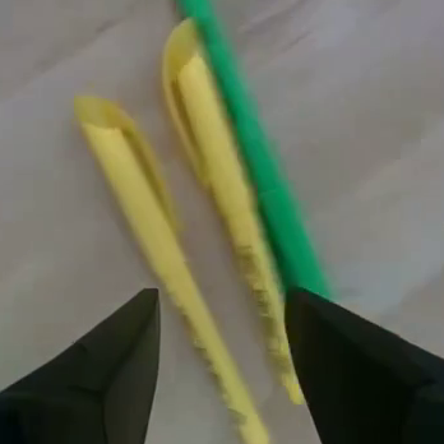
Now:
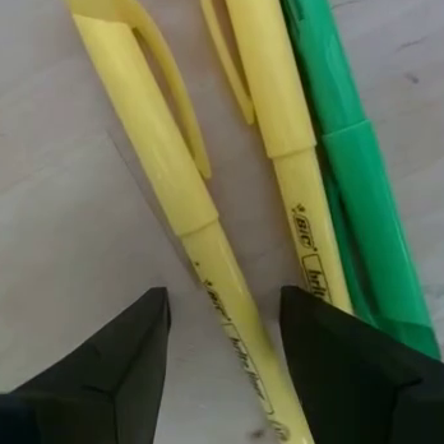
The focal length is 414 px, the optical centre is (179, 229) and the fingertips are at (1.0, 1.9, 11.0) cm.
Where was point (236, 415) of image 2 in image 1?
[204, 407]
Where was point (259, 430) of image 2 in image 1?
[221, 416]
